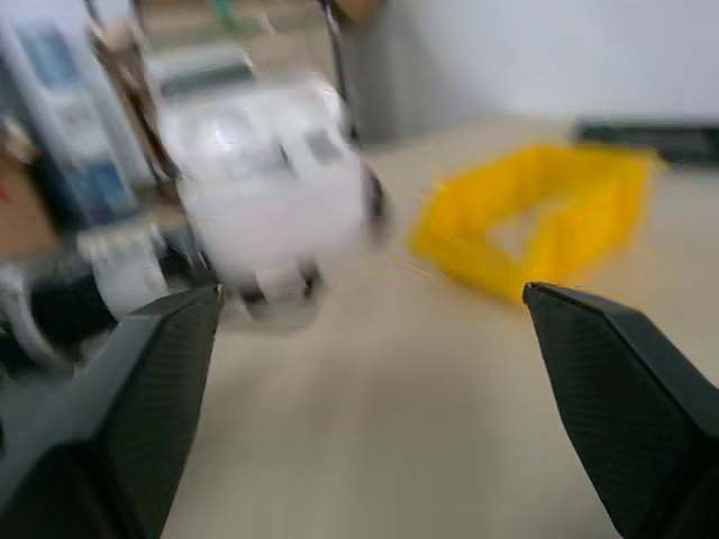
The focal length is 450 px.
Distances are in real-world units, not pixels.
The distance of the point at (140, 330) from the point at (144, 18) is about 104.9 cm.
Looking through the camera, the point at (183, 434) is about 7.5 cm away.
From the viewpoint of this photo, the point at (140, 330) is 7.0 cm away.
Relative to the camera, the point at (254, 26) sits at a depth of 95.4 cm.
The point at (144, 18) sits 89.0 cm from the camera.
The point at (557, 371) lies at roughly 8.8 cm from the camera.
